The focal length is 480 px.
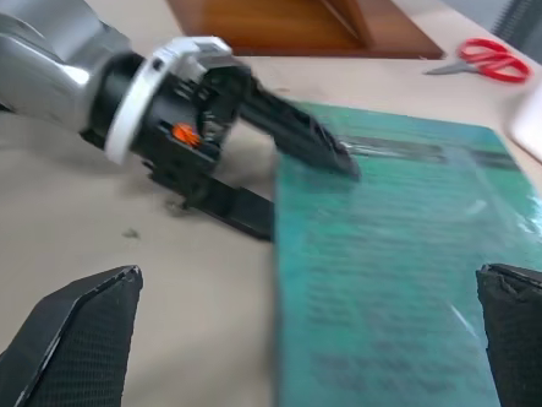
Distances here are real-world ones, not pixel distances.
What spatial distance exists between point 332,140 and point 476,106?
280 millimetres

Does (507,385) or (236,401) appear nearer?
(507,385)

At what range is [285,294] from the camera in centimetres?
21.7

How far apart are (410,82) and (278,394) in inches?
15.24

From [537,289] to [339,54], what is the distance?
0.437 meters

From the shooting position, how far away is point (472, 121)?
0.469 m

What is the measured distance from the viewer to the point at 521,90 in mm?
554

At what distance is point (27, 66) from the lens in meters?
0.219

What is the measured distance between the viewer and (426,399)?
0.191 m

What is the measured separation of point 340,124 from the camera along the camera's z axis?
0.324 metres

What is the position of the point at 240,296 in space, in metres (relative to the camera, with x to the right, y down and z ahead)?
(-0.015, 0.046, 0.240)

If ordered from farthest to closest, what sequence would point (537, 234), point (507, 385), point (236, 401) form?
1. point (537, 234)
2. point (236, 401)
3. point (507, 385)

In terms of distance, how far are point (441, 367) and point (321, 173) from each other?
0.416ft

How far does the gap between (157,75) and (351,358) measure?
15.8cm

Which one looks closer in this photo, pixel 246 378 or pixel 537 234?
pixel 246 378

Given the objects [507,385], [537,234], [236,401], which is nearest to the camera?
[507,385]

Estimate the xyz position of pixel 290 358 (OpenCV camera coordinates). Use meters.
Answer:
(0.008, 0.063, 0.194)

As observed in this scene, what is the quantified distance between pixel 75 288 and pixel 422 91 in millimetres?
460

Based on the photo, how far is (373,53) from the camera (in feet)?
1.662

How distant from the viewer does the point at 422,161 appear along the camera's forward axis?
31.6 cm

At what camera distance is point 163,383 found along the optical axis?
0.642 feet

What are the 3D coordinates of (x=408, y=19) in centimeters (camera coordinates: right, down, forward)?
(16.8, -22.6, 60.9)
